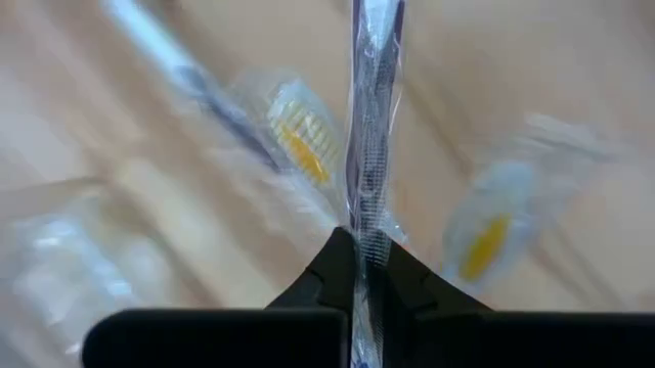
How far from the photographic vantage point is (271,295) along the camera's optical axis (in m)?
0.178

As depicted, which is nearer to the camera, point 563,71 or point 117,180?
point 563,71

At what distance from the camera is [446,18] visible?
117 mm

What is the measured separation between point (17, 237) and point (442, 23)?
28.7 cm

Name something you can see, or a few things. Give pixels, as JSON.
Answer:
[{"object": "dark purple handle", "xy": [370, 123]}]

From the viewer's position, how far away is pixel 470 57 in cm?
11.8

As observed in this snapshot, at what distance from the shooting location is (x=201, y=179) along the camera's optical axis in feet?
0.548

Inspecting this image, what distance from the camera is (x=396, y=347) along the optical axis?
6.7cm

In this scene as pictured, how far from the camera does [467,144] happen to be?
12.8 centimetres

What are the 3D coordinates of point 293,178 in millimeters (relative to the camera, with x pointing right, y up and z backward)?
(-16, 3, -153)

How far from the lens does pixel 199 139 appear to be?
160 mm

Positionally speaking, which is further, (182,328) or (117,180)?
(117,180)

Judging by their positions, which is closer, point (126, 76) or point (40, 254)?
point (126, 76)

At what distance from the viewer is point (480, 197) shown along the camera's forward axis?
13.2 cm

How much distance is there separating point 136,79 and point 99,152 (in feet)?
0.167

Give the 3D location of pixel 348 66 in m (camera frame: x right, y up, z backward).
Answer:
(0.008, 0.047, -0.131)

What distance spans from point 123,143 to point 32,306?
171 mm

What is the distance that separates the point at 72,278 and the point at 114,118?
0.125 metres
